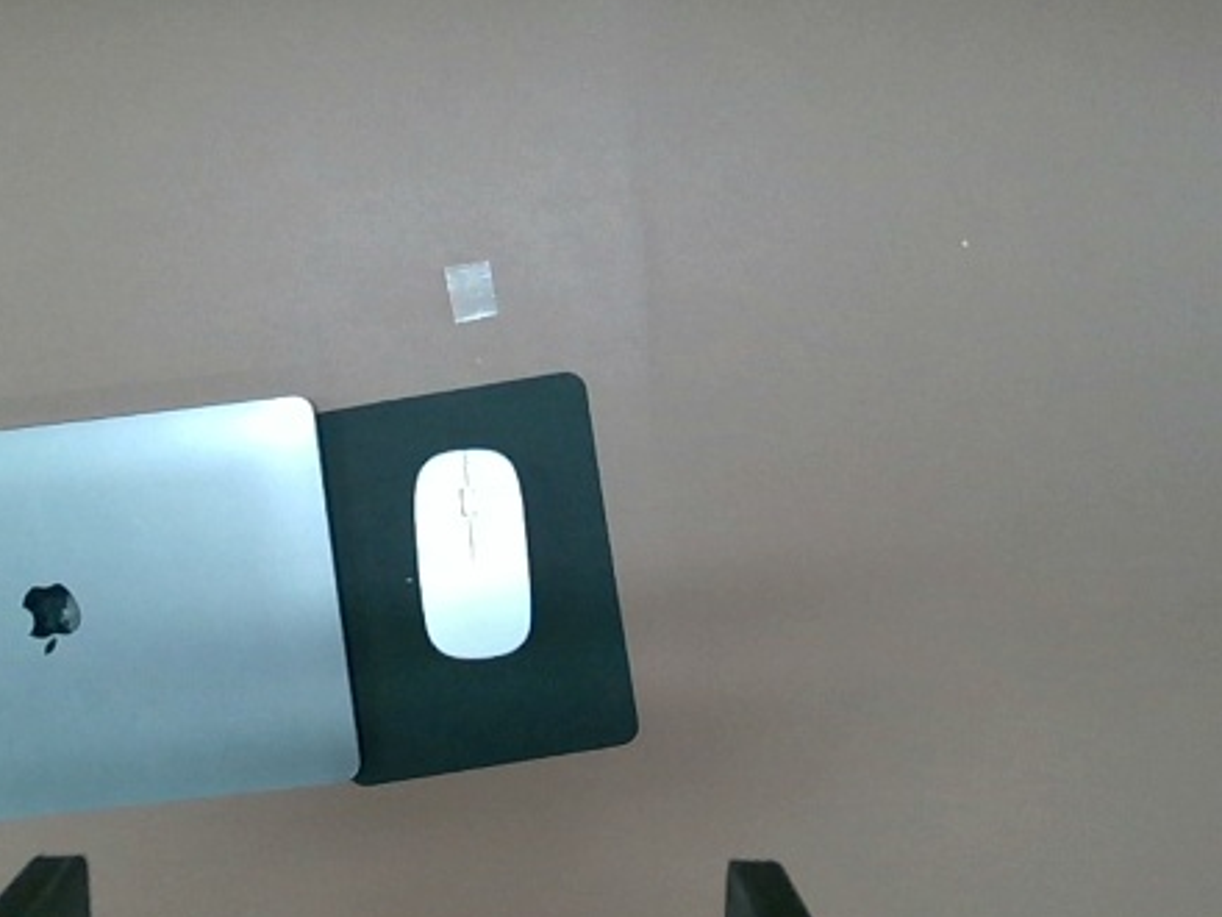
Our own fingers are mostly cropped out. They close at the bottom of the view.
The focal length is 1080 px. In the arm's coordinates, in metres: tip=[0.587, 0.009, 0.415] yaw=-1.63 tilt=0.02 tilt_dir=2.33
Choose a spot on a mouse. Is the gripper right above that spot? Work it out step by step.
Mouse: pixel (473, 551)
Spot straight below the gripper: (470, 514)
Gap right in the image: about 0.001 m
Gap up in the image: about -0.020 m
Image right, in the arm's axes = (cos(yaw), sin(yaw)) = (cos(-1.63), sin(-1.63)) = (-0.059, -0.998)
Image up, in the arm's axes = (-sin(yaw), cos(yaw)) = (0.998, -0.059)
Move = gap right * image right + gap up * image up = 0.001 * (-0.059, -0.998) + (-0.020) * (0.998, -0.059) = (-0.020, 0.000) m
Target = tip + move = (0.587, 0.009) + (-0.020, 0.000) = (0.567, 0.009) m
Distance to move = sqrt((-0.020)^2 + 0.000^2) = 0.02000 m
Lined up (within 0.02 m)? 0.02000 >= 0.02, so no
